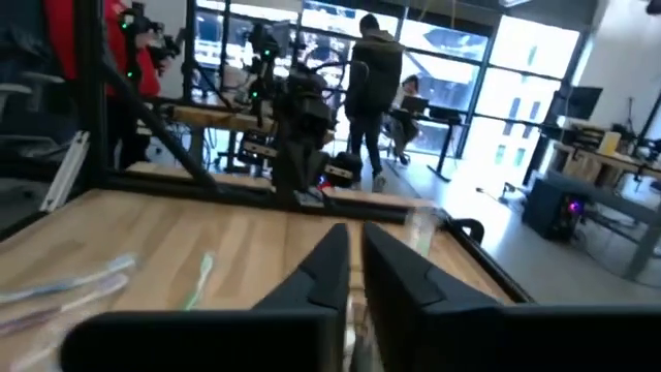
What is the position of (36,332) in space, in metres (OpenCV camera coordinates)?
(-0.276, 0.142, 0.316)

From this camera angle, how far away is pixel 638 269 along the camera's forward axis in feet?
7.944

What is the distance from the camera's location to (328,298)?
2.41 inches

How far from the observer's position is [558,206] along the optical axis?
277.8 centimetres

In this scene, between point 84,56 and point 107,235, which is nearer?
point 107,235

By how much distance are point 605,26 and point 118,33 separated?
5224mm

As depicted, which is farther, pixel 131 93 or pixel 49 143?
pixel 49 143

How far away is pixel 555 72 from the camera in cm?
433.5

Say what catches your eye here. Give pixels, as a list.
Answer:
- person (373, 76)

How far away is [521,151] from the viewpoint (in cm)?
457.1

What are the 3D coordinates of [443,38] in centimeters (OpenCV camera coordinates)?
(143.9, -180.0, 420.2)

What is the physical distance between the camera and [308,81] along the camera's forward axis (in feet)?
1.675

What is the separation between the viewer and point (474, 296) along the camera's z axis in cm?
6.2

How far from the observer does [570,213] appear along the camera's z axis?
2.803 meters

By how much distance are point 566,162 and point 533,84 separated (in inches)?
64.12

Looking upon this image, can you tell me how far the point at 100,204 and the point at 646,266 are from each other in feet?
10.953

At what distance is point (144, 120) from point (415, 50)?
165.58 inches

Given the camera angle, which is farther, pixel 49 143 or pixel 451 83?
pixel 451 83
